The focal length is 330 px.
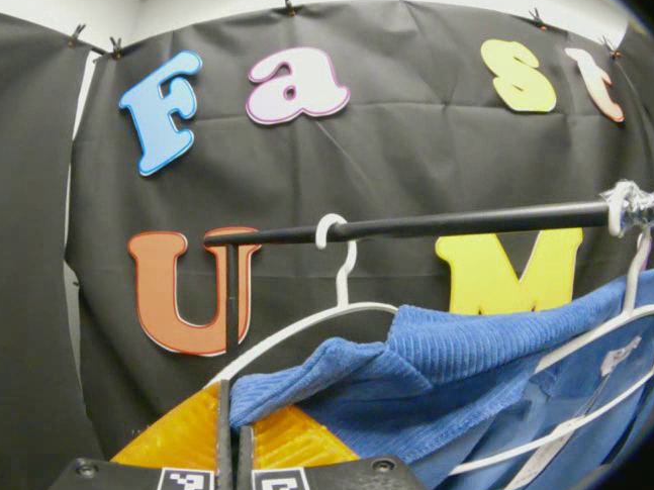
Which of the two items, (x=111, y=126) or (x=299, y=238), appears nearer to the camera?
(x=299, y=238)

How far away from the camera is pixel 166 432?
8.0 cm

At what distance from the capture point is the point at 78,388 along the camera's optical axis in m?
0.505

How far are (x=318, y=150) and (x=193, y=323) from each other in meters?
0.447

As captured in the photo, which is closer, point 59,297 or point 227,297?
point 227,297

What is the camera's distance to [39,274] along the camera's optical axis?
0.471m

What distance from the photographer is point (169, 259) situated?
57.9cm

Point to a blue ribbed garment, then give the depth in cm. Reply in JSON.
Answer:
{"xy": [480, 378], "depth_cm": 14.5}

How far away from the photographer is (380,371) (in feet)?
0.425

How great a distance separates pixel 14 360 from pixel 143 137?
0.637 m

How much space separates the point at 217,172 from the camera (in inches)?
23.10

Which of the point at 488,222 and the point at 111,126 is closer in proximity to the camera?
the point at 488,222

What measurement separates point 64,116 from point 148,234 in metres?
0.429

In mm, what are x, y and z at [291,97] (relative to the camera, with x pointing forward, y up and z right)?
(588, 336, -54)

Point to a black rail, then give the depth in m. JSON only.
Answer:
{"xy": [460, 223], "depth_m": 0.213}

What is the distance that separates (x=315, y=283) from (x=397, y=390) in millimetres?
405

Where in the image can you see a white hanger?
(569,426)

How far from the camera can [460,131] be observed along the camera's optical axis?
55.5cm

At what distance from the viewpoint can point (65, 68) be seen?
0.515 meters

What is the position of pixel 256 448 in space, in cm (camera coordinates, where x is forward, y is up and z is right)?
(8.1, -7.2, -1.7)
